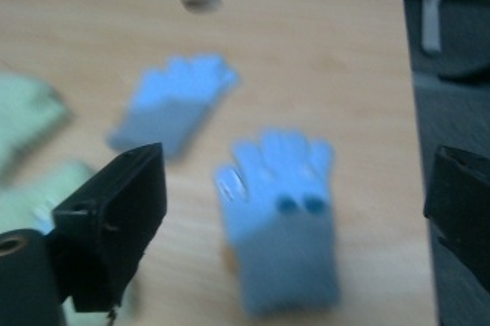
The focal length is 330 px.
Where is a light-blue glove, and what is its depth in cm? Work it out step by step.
Location: (273, 189)
Endpoints: (224, 224), (332, 219)
Size in pixels = sqrt((332 - 224)^2 + (224 - 219)^2) = 108 px
Physical size ≈ 7.1 cm
Depth = focal length * physical size / size in pixels = 330 * 7.1 / 108 = 21.7 cm
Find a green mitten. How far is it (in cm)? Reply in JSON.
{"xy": [9, 110], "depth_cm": 28.0}
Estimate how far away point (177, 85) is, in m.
0.30
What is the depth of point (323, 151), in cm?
25.2
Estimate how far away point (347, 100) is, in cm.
29.8
